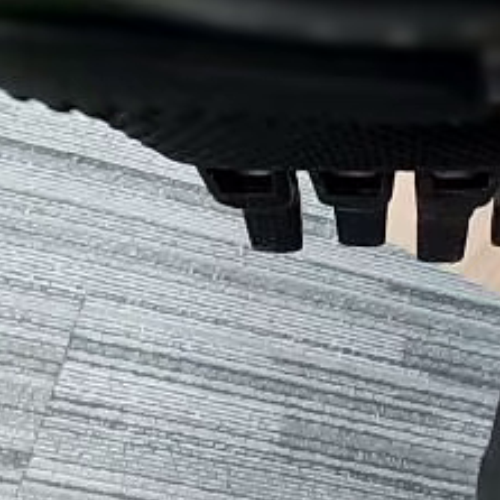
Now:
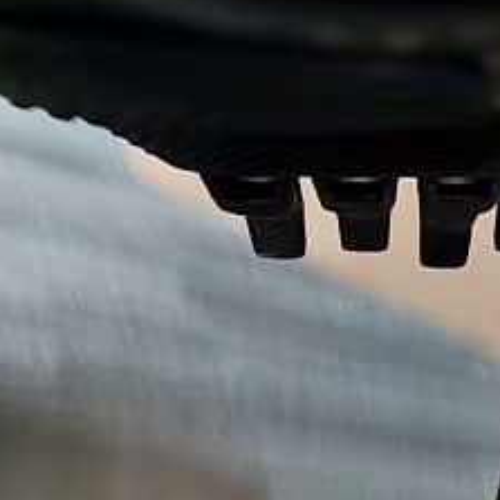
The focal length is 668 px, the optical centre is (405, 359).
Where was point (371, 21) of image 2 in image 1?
on the gripper
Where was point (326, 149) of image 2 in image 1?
on the gripper
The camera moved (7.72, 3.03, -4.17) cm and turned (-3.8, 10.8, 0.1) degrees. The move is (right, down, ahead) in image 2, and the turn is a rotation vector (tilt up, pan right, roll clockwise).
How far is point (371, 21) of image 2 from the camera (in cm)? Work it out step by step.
In image 1: it moves with the camera, so can't triangulate
Depth by eye ≈ 4.6 cm
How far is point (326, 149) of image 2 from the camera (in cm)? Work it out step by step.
In image 1: it moves with the camera, so can't triangulate
Depth by eye ≈ 7.2 cm
